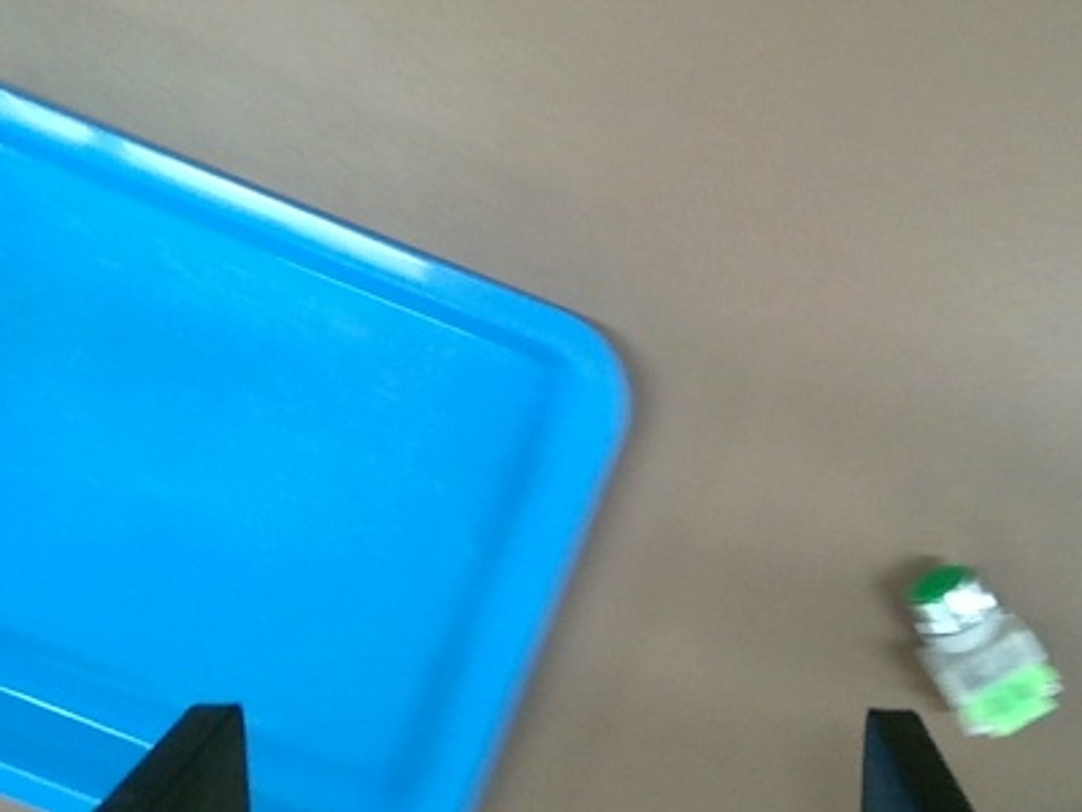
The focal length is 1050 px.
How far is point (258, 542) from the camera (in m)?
0.430
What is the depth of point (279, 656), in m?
0.435
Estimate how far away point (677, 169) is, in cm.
41.0
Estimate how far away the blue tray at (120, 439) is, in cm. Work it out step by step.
Real size ~ 26.0 cm
Edge pixels: (1, 792), (240, 185)
Size in the image = sqrt((240 - 1)**2 + (792 - 185)**2) = 652 px
Distance = focal length * real size / size in the image = 1050 * 26.0 / 652 = 41.9 cm
